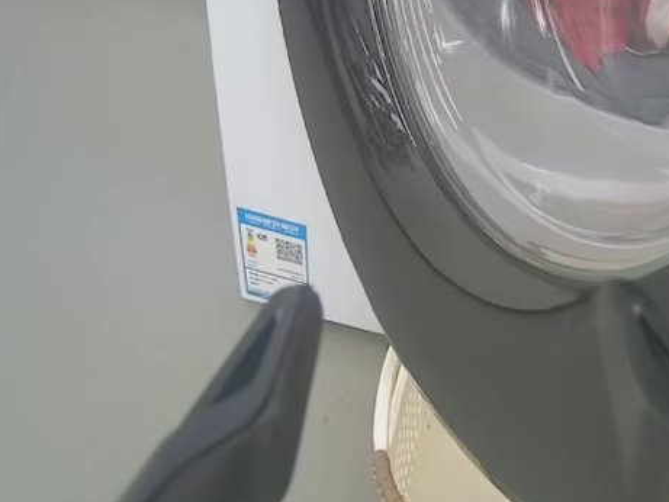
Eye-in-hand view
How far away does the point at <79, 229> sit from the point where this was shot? 82.1cm
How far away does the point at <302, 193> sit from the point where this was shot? 59.6cm
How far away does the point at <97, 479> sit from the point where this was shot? 60.4cm
